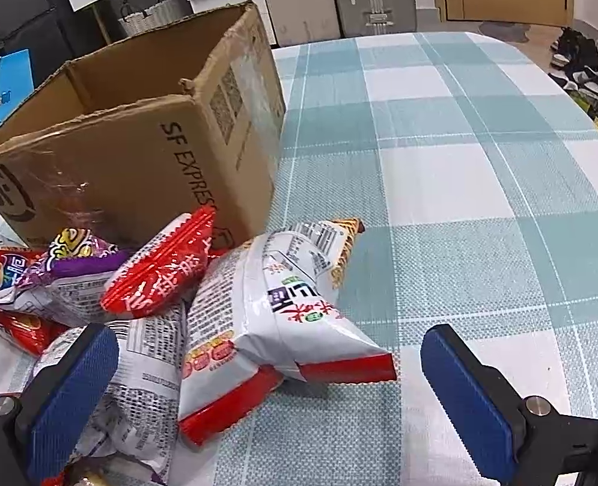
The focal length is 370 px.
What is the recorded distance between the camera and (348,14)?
55.40 inches

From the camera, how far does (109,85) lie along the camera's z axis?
283mm

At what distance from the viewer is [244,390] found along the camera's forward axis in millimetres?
128

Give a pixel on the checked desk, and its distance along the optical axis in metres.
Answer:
(493, 182), 0.212 metres

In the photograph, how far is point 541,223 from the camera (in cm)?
18.3

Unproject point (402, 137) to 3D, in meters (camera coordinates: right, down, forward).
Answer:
(0.079, -0.078, 0.260)

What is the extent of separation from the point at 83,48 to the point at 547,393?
7.351ft

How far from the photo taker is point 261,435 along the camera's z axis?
0.140 metres

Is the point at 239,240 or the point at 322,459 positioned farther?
the point at 239,240

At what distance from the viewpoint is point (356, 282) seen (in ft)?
0.605

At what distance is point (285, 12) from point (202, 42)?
57.89 inches

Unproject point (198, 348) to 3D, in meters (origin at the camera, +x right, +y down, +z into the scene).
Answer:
(-0.036, 0.039, 0.128)

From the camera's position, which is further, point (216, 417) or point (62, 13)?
point (62, 13)

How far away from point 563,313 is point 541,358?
0.094 feet

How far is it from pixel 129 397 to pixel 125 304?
38 millimetres

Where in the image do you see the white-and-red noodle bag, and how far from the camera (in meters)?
[277,326], 0.117 meters

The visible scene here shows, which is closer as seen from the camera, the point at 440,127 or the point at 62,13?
the point at 440,127

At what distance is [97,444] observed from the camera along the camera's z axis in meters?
0.119

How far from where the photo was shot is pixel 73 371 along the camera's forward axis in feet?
0.255
